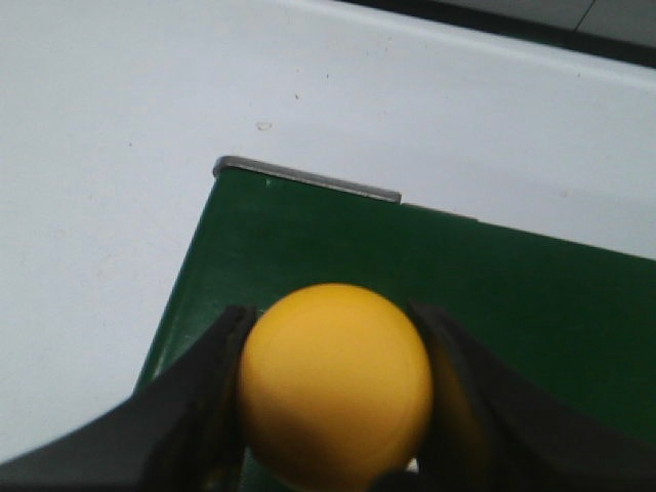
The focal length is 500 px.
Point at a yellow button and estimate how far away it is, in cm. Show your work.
Position in the image: (335, 388)
Endpoints: (239, 387), (431, 387)
Span in the image = 431 − 239 = 192 px
True span ≈ 3.7 cm
Depth = focal length × true span ÷ span in the image = 500 × 3.7 ÷ 192 = 9.6 cm
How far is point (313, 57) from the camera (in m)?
0.329
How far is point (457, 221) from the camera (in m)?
0.204
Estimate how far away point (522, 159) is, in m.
0.303
